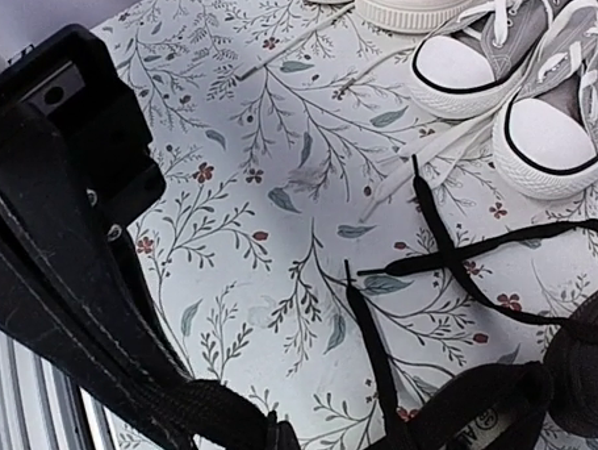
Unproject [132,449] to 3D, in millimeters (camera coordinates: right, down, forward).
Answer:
(-111, 155, 266)

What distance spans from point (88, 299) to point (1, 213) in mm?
27

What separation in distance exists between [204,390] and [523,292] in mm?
241

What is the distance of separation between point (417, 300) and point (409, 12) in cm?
25.2

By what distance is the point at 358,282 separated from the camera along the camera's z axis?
0.966 feet

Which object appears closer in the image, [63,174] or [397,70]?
[63,174]

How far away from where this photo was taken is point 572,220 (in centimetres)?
27.9

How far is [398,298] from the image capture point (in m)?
0.283

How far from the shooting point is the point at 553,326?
0.250m

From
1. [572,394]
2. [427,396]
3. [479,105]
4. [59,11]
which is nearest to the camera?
[572,394]

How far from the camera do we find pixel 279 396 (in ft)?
0.880

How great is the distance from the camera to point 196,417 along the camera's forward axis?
0.284ft

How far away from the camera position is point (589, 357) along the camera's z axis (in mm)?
198

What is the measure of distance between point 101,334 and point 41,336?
0.014 m

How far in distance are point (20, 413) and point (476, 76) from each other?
44.3cm

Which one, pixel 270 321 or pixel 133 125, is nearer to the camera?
pixel 133 125

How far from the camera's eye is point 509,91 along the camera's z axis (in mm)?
316

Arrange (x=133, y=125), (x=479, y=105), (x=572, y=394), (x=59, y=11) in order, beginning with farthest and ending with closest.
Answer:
(x=59, y=11)
(x=479, y=105)
(x=572, y=394)
(x=133, y=125)

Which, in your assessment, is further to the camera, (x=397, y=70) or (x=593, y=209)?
(x=397, y=70)

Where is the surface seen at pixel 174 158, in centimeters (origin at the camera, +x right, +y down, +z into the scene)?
(-11.0, -5.8, 38.1)

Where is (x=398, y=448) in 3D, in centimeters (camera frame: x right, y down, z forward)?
(5.0, 10.7, 19.6)

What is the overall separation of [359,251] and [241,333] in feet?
0.318

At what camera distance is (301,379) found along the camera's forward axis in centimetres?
27.1
